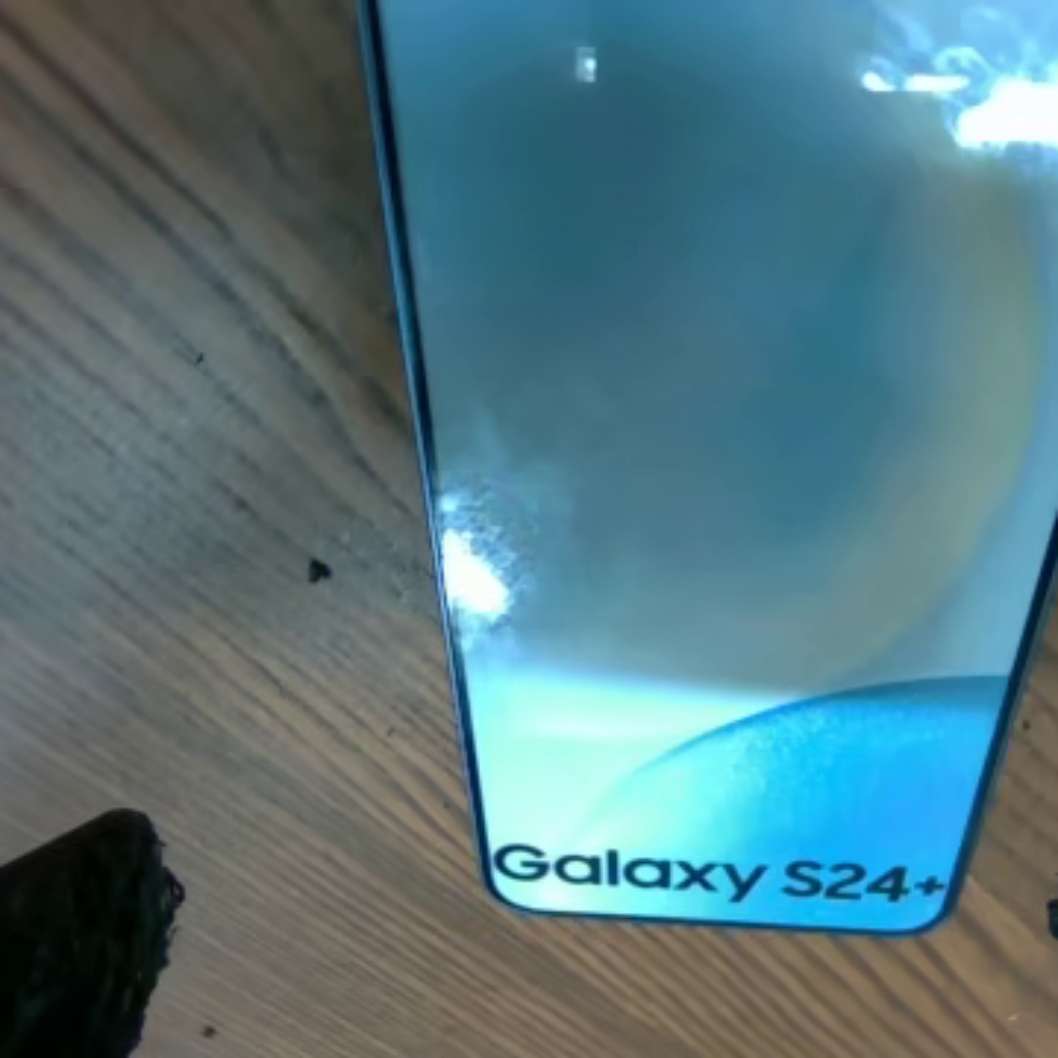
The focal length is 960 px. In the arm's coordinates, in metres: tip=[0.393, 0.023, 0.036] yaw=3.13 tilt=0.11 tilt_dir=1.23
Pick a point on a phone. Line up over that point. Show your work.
Phone: pixel (780, 218)
Where the gripper would land: (637, 658)
Gap right in the picture: about 0.013 m
Gap up in the picture: about 0.056 m
Picture right, in the arm's axes = (cos(yaw), sin(yaw)) = (cos(3.13), sin(3.13)) = (-1.000, 0.012)
Picture up, in the arm's axes = (-sin(yaw), cos(yaw)) = (-0.012, -1.000)
Move = gap right * picture right + gap up * picture up = 0.013 * (-1.000, 0.012) + 0.056 * (-0.012, -1.000) = (-0.014, -0.056) m
Goal = tip + move = (0.393, 0.023) + (-0.014, -0.056) = (0.379, -0.033) m
Length of the move = sqrt((-0.014)^2 + (-0.056)^2) = 0.058 m
Already lined up (within 0.02 m)? 0.058 >= 0.02, so no
